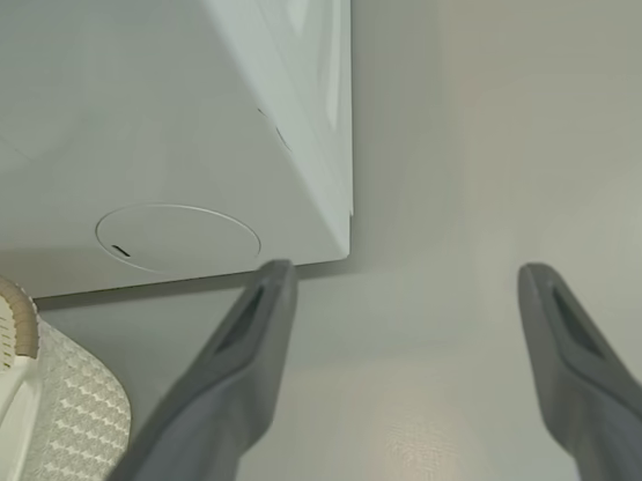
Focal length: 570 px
Between the white washing machine located at (107, 43) and the spot at pixel (38, 397), the distance is 19.5 centimetres.
Relative to the camera, the white washing machine located at (107, 43) sits at a depth of 24.2 centimetres.
The estimated depth of the spot at pixel (419, 169) from the camera is 47.3 centimetres.
The distance separating the spot at pixel (419, 169) and the spot at pixel (146, 389) is roughly 27.1 centimetres.
Taking depth into account, the spot at pixel (73, 69) and the spot at pixel (390, 417) are 27.5 centimetres apart.
The camera is separated from the spot at pixel (146, 389) by 43.2 centimetres.
Along the camera's viewing axis, the spot at pixel (390, 417) is 37.9 centimetres out.
The range from the camera to the spot at pixel (73, 69) is 25.5 centimetres.
